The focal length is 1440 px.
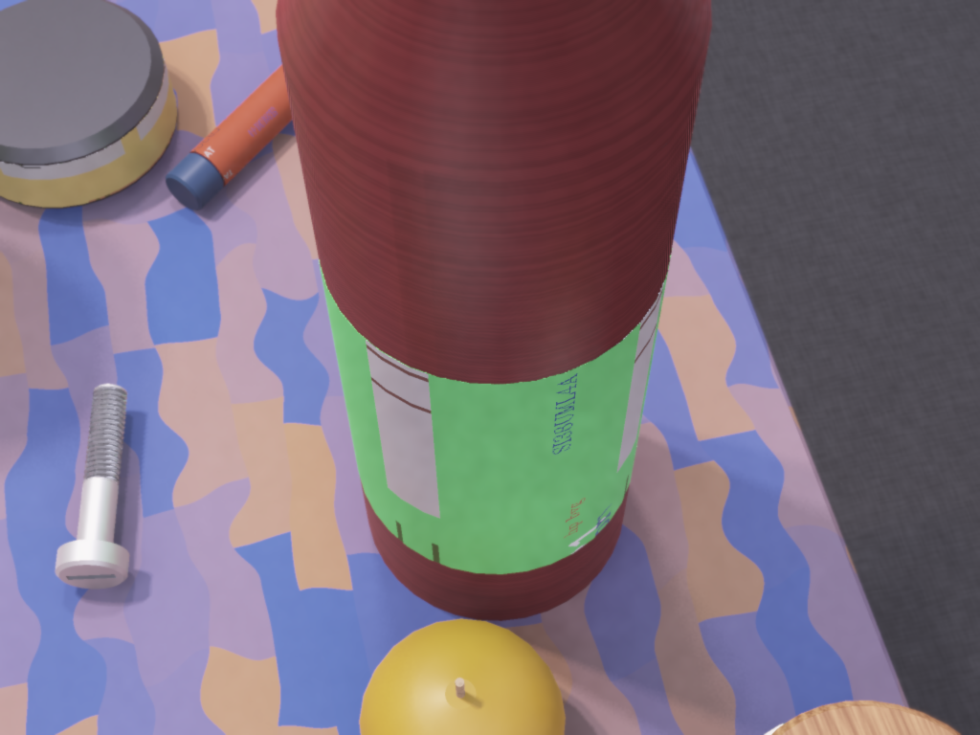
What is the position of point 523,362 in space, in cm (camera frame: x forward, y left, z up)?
(32.7, -0.8, 0.1)

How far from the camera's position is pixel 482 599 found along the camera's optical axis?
45.2 centimetres

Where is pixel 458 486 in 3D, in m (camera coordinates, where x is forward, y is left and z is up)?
(0.384, 0.008, -0.032)

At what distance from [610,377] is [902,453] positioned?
44.10 inches

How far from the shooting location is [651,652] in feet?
1.517

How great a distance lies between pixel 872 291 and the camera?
150.1 centimetres

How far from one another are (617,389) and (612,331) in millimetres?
33

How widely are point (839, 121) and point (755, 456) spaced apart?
3.936 ft

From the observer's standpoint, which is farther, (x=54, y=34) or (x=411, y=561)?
(x=54, y=34)

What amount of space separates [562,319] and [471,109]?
0.068 metres

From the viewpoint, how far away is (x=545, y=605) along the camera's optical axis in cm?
46.4

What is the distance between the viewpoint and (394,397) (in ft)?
1.167

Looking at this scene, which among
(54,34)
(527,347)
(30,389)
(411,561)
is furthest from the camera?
(54,34)

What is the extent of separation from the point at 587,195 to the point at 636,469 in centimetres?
23.0

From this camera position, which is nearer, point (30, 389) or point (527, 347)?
point (527, 347)

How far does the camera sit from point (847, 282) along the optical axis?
4.942ft

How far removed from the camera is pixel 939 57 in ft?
5.461

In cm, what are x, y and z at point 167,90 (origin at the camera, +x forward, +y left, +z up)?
(55.3, 12.5, 10.7)

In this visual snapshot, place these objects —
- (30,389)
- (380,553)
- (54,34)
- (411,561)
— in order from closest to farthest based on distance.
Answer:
(411,561) → (380,553) → (30,389) → (54,34)

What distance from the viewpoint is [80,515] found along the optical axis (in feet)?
1.546

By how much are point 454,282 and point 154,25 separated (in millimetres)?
354

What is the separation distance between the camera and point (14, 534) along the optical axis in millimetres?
484

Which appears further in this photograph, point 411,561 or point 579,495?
point 411,561
